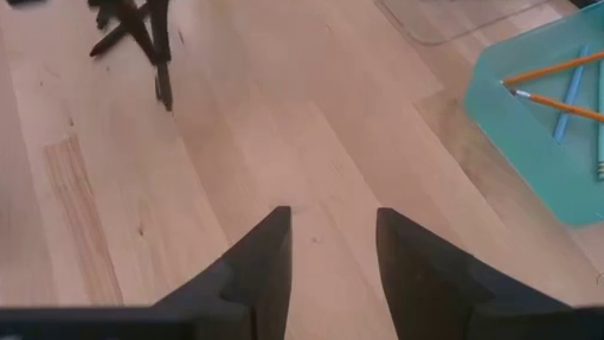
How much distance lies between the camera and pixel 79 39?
18.13 inches

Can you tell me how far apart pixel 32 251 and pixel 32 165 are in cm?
9.2

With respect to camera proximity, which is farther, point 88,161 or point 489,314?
point 88,161

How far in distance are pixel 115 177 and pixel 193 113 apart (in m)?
0.10

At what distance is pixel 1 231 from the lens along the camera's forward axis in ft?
1.16

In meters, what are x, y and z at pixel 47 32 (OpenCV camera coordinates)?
(-0.311, -0.168, 0.466)

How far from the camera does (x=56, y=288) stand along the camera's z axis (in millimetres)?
328

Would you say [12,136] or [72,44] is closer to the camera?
[12,136]

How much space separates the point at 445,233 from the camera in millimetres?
349

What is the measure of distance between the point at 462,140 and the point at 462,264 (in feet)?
1.17

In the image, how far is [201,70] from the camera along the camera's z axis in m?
0.44

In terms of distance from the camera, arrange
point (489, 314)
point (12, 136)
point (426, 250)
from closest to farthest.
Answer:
point (489, 314), point (426, 250), point (12, 136)

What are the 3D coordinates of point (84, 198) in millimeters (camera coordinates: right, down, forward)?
(-206, 27, 367)

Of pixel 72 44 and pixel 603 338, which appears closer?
pixel 603 338

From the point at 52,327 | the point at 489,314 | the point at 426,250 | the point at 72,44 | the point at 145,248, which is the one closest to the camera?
the point at 52,327

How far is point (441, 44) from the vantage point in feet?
1.51

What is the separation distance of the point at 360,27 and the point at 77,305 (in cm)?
41.6

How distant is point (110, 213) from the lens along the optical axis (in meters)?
0.36

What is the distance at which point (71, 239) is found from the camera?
1.142ft

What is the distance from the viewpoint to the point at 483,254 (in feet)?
1.11

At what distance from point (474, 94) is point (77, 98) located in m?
0.42

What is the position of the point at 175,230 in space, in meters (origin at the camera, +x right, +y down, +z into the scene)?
(-0.114, 0.054, 0.351)

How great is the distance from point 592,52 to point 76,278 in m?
0.60
